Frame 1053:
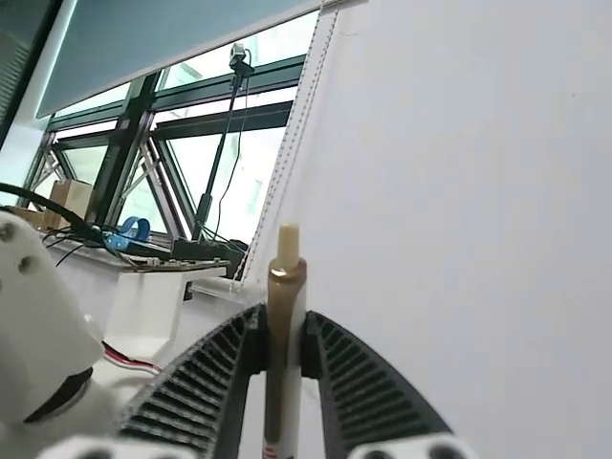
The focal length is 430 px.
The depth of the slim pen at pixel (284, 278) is 11.3 cm.
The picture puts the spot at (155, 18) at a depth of 123.3 cm.
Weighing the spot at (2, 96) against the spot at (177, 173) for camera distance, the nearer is the spot at (177, 173).
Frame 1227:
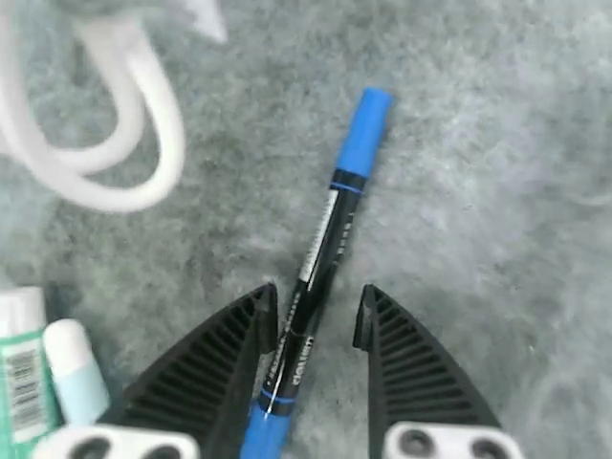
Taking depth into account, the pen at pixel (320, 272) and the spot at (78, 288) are 7.7 cm apart.
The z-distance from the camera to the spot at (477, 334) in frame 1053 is 43.7 cm.
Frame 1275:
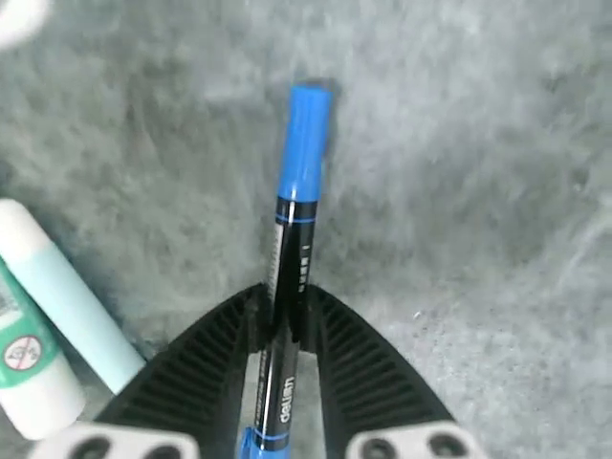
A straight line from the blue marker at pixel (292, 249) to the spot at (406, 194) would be 3.3 cm long.
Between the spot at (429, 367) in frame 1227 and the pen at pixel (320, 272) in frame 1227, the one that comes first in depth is the spot at (429, 367) in frame 1227.
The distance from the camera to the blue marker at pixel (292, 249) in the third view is 11.1 cm.
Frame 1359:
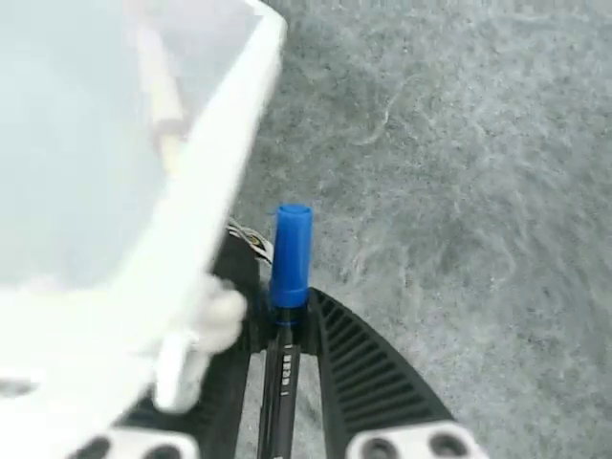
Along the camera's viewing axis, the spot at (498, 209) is 22.1 cm out.
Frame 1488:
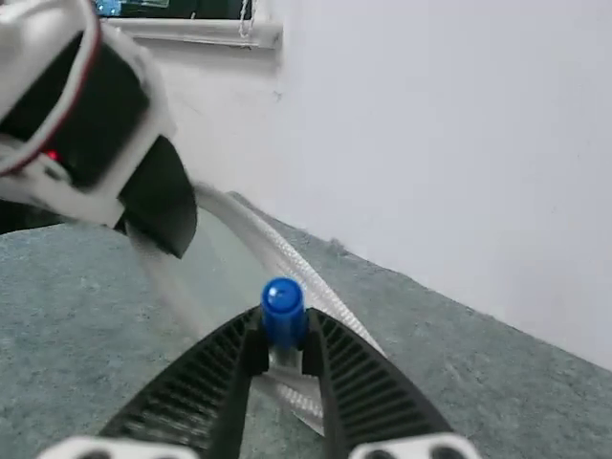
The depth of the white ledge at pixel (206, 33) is 64.8 cm.
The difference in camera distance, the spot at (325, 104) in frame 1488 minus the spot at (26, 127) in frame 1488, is 41.6 cm.
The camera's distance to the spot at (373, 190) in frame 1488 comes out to 49.6 cm.
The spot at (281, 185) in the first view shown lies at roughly 68.4 cm from the camera.
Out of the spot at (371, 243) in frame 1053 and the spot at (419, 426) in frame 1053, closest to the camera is the spot at (419, 426) in frame 1053.
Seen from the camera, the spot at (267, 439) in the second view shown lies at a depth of 12.9 cm.
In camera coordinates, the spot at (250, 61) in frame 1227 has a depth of 13.5 cm.
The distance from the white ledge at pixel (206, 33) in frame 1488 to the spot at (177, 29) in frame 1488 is 7.8 cm.
